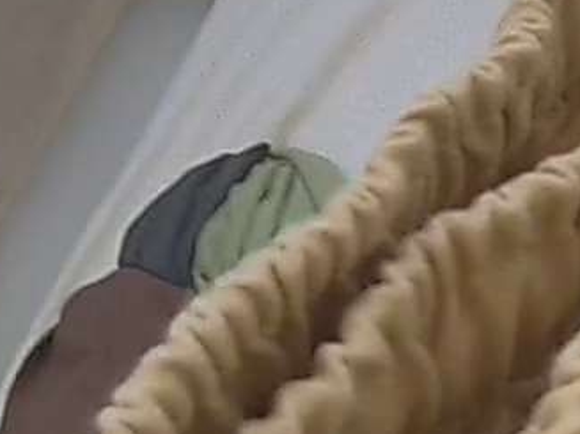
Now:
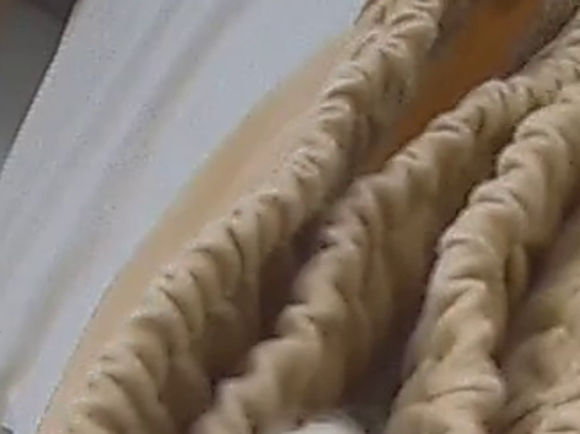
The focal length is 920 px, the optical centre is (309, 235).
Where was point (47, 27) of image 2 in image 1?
out of view
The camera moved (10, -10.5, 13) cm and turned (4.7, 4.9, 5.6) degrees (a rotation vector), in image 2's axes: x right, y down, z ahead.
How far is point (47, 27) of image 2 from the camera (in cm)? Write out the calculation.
Same point in image 1: out of view, so can't triangulate
Depth ≈ 120.6 cm
